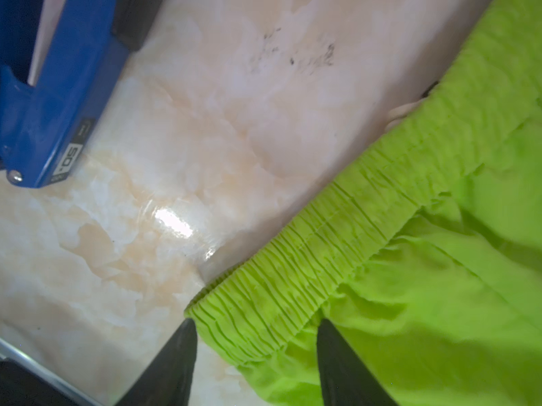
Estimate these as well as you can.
[request] In screen terms, is the ribbed waistband at (253, 309) up or down from the blue stapler at (32, 103)?
[reply] down
[request] With the ribbed waistband at (253, 309) as the goal, is the required motion of the blue stapler at (32, 103) to the left or to the right in the image?
[reply] right
[request] Does 0.6 in of forward motion overshoot the ribbed waistband at (253, 309), in terms of where the gripper's fingertips end up? True or false?
[reply] False.
